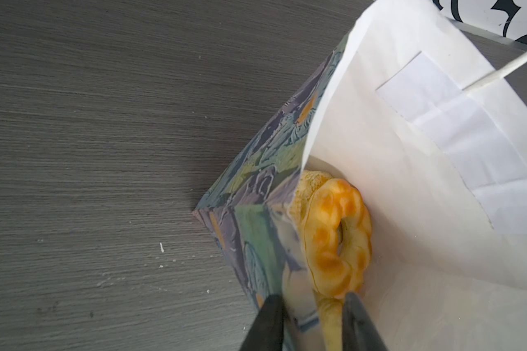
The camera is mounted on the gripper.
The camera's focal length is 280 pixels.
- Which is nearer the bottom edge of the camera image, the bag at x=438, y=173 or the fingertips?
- the fingertips
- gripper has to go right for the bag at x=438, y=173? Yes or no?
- yes
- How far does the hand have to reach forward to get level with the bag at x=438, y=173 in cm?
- 9.1 centimetres
